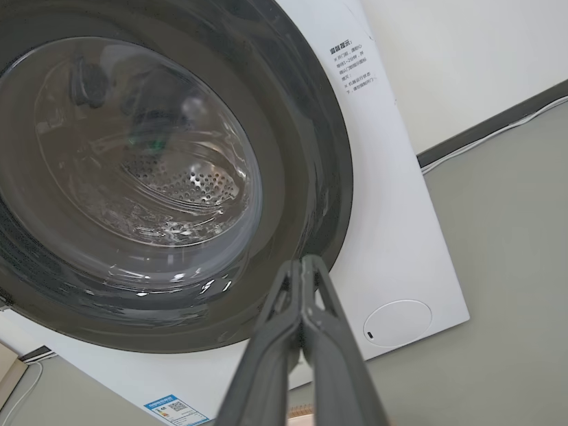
Query: Find the distance between the surface at <157, 250> and the surface at <512, 240>.
Result: About 59.8 cm
Query: Q: distance between the surface at <424, 368> and the surface at <9, 221>?
Result: About 60.5 cm
Query: depth from camera for the surface at <157, 250>
Result: About 46.5 cm
Query: 100 cm — is the surface at <424, 368> closer than that to the camera?
Result: Yes
